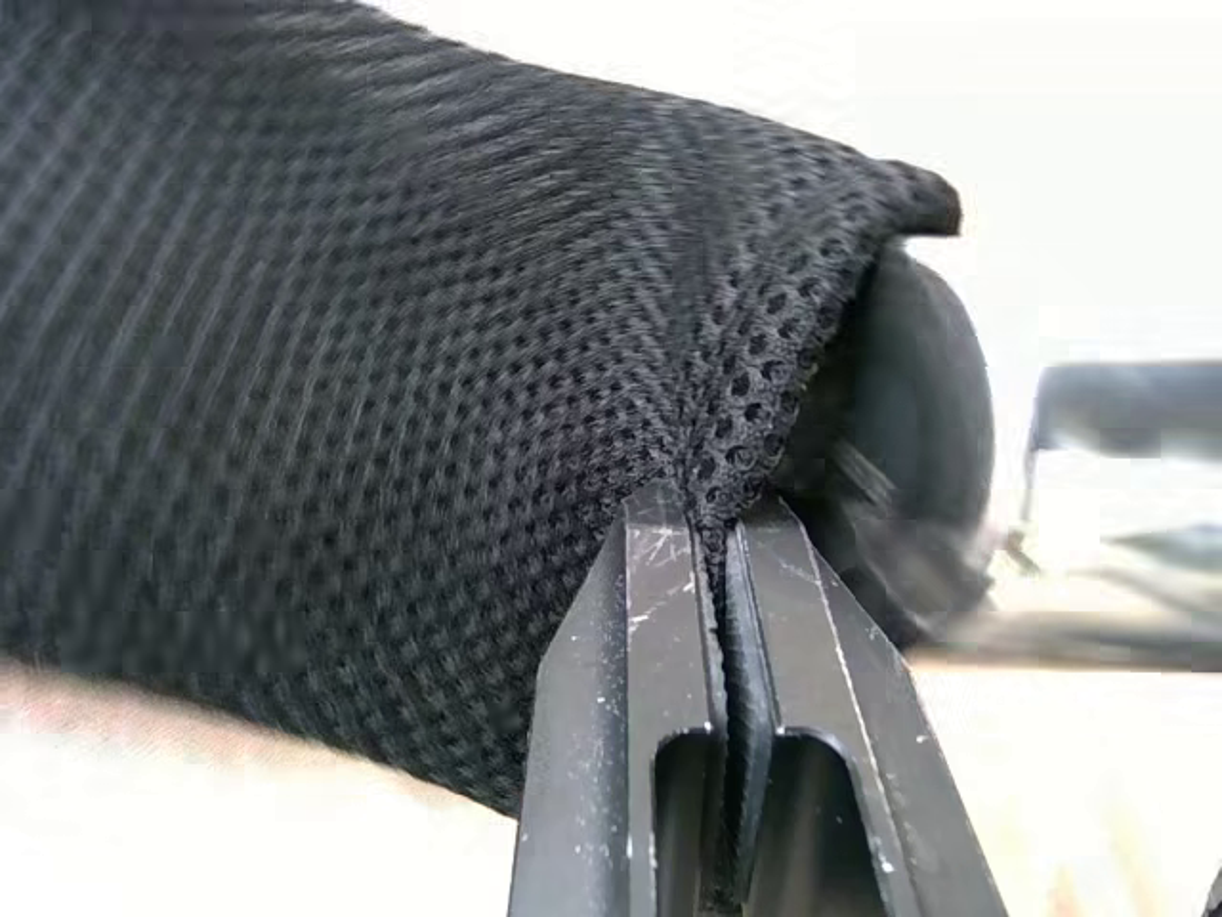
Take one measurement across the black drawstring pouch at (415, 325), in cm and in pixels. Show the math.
Physical size ~ 10.0 cm
Edges: (293, 733), (496, 56)
Size in the image = sqrt((496 - 293)**2 + (733 - 56)**2) = 707 px
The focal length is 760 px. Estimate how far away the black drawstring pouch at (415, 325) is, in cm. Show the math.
Distance = focal length * physical size / size in the image = 760 * 10.0 / 707 = 10.7 cm
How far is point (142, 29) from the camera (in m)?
0.10
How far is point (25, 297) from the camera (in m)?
0.10
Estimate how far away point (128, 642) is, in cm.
9.4
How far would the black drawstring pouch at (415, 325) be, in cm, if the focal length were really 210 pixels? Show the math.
Distance = focal length * physical size / size in the image = 210 * 10.0 / 707 = 3.0 cm
